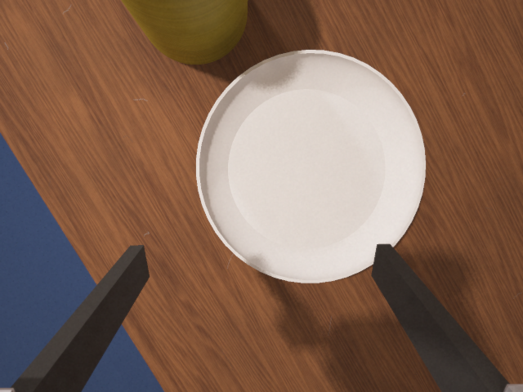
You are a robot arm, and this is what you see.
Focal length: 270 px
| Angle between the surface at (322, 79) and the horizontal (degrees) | 30 |
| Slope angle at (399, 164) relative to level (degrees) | 32 |
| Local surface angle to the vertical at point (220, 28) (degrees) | 0 |
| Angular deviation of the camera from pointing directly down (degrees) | 4 |
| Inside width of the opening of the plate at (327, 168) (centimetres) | 16 |
